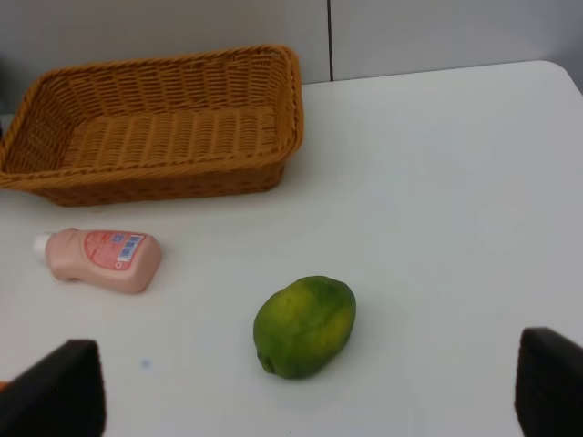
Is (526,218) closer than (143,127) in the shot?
Yes

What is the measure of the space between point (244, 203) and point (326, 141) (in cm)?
12.3

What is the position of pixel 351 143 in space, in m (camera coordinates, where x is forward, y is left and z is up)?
(0.591, -0.066, 0.085)

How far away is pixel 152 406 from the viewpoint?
40.2 cm

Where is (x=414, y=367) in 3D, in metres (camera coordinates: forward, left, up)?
(0.403, -0.091, -0.106)

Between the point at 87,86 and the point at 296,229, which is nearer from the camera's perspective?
the point at 296,229

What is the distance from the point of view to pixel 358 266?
47.3 centimetres

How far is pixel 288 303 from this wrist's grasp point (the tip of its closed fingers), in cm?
26.5

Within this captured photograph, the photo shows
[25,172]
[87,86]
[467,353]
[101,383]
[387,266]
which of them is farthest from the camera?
[87,86]

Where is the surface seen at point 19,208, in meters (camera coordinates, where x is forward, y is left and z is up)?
(0.566, 0.276, 0.014)

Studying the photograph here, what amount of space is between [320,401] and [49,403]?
1.039 ft

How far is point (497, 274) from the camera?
0.45 metres

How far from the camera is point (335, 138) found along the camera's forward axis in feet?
1.96

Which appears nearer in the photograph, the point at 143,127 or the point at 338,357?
the point at 338,357

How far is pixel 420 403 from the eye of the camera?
1.261 feet

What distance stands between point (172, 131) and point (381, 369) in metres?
0.36

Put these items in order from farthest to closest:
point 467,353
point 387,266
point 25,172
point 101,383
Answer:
point 25,172, point 387,266, point 467,353, point 101,383

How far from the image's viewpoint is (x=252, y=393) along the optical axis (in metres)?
0.40

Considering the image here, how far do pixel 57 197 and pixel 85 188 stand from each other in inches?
1.42

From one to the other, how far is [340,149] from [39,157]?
0.31 m

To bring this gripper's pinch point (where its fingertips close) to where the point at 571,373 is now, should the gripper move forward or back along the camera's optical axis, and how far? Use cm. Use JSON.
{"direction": "back", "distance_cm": 2.2}

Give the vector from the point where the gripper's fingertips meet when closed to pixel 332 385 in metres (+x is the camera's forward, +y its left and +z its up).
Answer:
(0.280, -0.026, -0.088)

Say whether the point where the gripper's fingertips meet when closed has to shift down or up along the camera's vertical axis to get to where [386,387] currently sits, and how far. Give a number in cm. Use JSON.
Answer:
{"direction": "down", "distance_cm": 8.7}

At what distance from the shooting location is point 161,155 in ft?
1.94

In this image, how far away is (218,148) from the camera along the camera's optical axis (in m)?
0.59

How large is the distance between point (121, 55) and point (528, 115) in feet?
1.51

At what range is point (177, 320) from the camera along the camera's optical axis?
0.45 m
